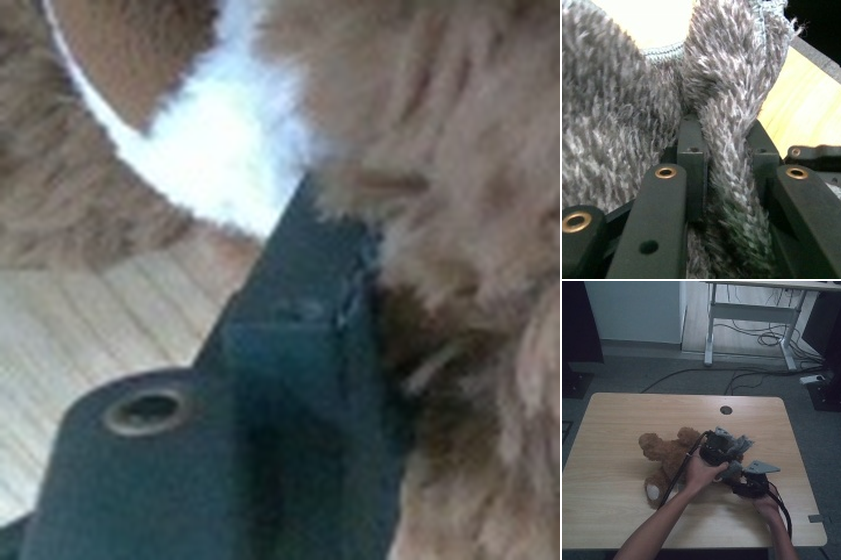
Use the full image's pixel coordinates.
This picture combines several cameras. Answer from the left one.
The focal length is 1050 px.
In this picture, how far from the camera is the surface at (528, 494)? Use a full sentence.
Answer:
The distance between the camera and the surface at (528, 494) comes out to 7.4cm.
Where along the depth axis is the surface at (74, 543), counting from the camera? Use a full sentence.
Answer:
The camera sees the surface at (74, 543) at a depth of 6.1cm.
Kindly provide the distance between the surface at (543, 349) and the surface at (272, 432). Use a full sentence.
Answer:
The distance of the surface at (543, 349) from the surface at (272, 432) is about 1.9cm.
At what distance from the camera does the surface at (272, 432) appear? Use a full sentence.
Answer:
In camera coordinates, the surface at (272, 432) has a depth of 7.4cm.
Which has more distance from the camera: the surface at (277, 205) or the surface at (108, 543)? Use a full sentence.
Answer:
Between the surface at (108, 543) and the surface at (277, 205), the greater distance from the camera belongs to the surface at (277, 205).
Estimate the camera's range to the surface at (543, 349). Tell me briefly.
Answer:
The depth of the surface at (543, 349) is 7.0cm.
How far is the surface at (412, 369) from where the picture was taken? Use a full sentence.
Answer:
The distance between the camera and the surface at (412, 369) comes out to 8.0cm.
